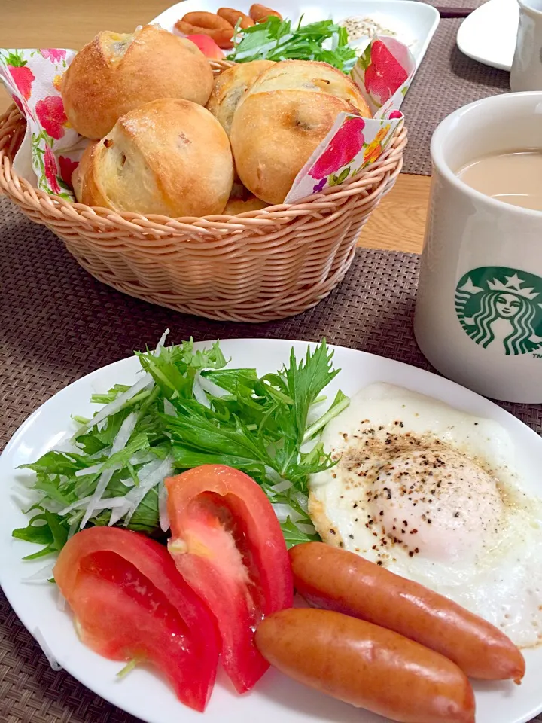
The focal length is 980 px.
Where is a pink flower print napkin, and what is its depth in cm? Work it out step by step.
Position in the image: (356, 130)
Edge pixels: (293, 202), (406, 46)
Size in pixels = sqrt((406 - 293)^2 + (202 - 46)^2) = 193 px
Physical size: about 8.4 cm
Depth = focal length * physical size / size in pixels = 980 * 8.4 / 193 = 42.7 cm
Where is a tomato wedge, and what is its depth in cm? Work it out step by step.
Position in the image: (231, 557)
Edge pixels: (206, 465), (258, 677)
Size in pixels = sqrt((258 - 206)^2 + (677 - 465)^2) = 218 px
Physical size: about 7.9 cm
Depth = focal length * physical size / size in pixels = 980 * 7.9 / 218 = 35.5 cm
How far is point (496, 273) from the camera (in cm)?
38.1
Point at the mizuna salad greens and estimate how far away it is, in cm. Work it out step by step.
Position in the image: (184, 439)
Edge pixels: (28, 493), (342, 394)
Size in pixels = sqrt((342 - 28)^2 + (493 - 394)^2) = 329 px
Physical size: about 13.3 cm
Depth = focal length * physical size / size in pixels = 980 * 13.3 / 329 = 39.6 cm
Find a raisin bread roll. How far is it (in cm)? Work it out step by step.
Position in the image: (159, 163)
Edge pixels: (73, 175), (229, 153)
Size in pixels = sqrt((229 - 73)^2 + (175 - 153)^2) = 158 px
Physical size: about 7.2 cm
Depth = focal length * physical size / size in pixels = 980 * 7.2 / 158 = 44.7 cm
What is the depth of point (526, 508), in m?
0.378
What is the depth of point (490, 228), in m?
0.374
